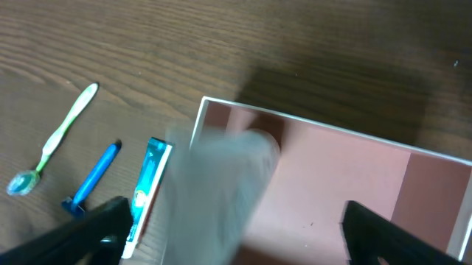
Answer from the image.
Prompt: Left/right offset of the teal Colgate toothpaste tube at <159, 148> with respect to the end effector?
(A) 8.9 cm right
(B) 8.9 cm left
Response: (B) 8.9 cm left

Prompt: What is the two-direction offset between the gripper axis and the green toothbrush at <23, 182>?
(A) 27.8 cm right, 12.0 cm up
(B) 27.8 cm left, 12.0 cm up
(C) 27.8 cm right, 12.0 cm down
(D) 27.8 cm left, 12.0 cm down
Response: (D) 27.8 cm left, 12.0 cm down

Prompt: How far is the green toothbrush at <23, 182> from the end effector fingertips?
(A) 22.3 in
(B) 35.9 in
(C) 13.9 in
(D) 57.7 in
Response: (C) 13.9 in

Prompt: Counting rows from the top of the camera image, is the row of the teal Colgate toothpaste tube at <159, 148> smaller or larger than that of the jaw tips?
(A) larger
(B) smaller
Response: (B) smaller

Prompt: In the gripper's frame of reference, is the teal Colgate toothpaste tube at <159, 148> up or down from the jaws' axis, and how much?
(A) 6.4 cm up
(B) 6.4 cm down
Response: (B) 6.4 cm down

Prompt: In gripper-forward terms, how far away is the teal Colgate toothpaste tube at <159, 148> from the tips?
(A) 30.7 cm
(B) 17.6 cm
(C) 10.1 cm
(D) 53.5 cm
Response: (B) 17.6 cm

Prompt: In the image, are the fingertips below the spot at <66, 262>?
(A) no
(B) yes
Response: (A) no

